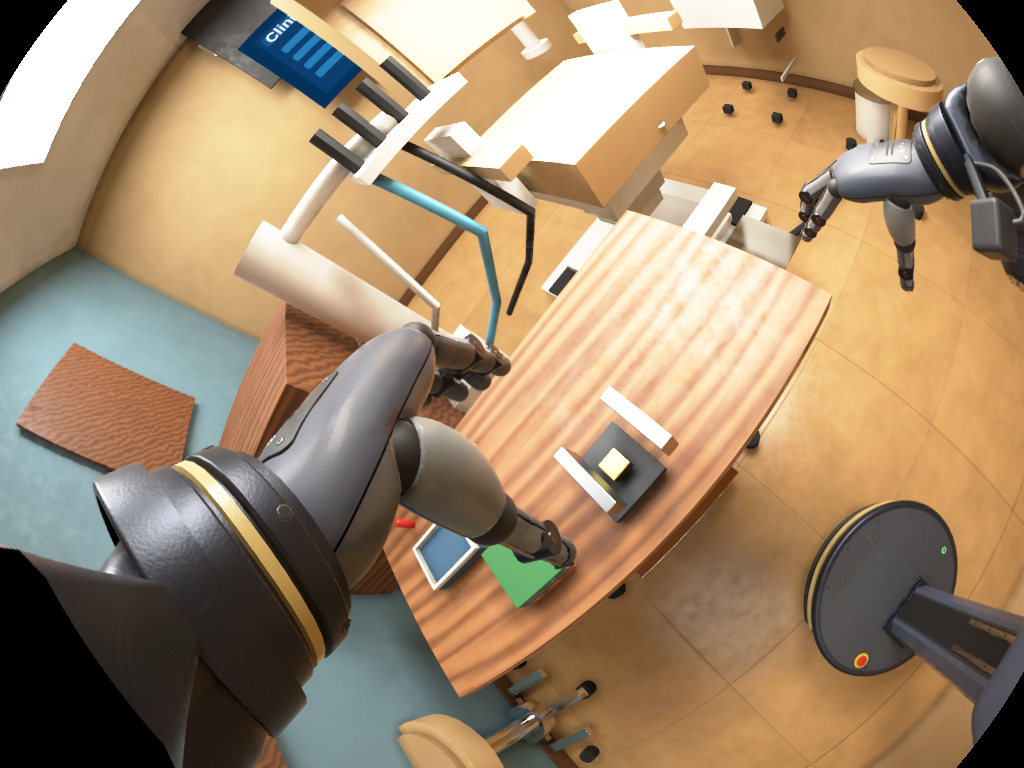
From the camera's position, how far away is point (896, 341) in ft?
2.55

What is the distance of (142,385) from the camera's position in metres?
1.03

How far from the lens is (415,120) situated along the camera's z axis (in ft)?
2.23

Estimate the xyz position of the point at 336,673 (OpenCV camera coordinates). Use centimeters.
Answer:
(-60.8, 100.2, 82.7)

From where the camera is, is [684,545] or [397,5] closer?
[397,5]

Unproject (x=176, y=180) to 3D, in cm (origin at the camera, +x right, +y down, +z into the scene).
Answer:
(-224.4, -136.1, 130.9)

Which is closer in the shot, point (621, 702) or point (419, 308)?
point (621, 702)

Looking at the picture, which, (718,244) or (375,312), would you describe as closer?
(718,244)

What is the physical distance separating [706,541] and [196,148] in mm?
3511

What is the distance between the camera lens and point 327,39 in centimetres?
65.2

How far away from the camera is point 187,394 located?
1311 millimetres

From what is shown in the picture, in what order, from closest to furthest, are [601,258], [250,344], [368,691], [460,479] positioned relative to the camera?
[460,479] < [601,258] < [368,691] < [250,344]

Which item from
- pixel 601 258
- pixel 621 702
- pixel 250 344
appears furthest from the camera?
pixel 250 344

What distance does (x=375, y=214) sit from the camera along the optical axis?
2.34 m

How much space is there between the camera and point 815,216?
0.21 metres

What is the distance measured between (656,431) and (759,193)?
5.672 ft

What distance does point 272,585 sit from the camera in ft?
0.15

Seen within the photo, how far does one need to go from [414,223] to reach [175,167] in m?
1.96

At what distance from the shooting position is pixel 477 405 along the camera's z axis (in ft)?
2.75

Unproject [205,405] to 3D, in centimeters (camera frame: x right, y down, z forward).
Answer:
(-162.1, 11.4, 137.8)

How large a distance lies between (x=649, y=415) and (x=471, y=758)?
1087 millimetres

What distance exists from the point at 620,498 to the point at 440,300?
2363 mm

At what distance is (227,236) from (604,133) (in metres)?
2.50
